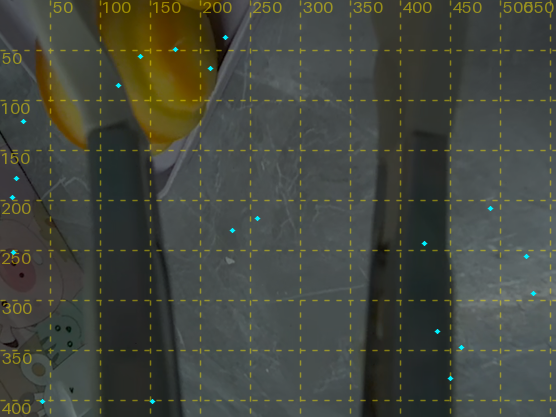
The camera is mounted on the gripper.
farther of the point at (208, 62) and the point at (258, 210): The point at (258, 210).
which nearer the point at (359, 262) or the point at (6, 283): The point at (359, 262).
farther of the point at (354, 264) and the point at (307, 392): The point at (307, 392).
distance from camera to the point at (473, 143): 169 mm.
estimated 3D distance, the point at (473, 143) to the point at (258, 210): 105 mm.
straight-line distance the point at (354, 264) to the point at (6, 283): 248 mm.
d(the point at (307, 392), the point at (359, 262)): 90 mm.
